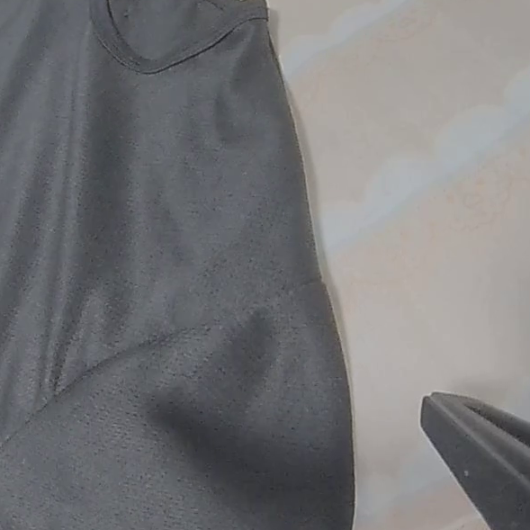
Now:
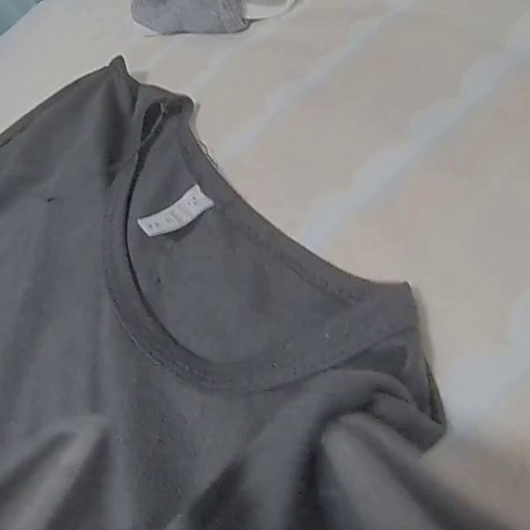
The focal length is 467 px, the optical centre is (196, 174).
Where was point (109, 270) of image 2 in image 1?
[93, 11]
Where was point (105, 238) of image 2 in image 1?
out of view
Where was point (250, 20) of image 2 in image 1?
out of view
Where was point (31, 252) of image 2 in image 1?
[33, 12]
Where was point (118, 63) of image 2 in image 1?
out of view
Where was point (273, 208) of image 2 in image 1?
out of view
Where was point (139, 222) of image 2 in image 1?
out of view
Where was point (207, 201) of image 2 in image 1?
out of view
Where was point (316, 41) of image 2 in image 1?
out of view
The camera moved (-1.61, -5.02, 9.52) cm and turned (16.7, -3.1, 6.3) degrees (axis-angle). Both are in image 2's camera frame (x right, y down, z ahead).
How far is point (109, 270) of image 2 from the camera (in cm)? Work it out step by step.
Match in image 1: (93, 11)
Lens distortion: too large to triangulate
Depth by eye ≈ 19.1 cm
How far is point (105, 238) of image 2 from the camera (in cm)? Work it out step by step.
Match in image 1: out of view, so can't triangulate
Depth by eye ≈ 21.0 cm
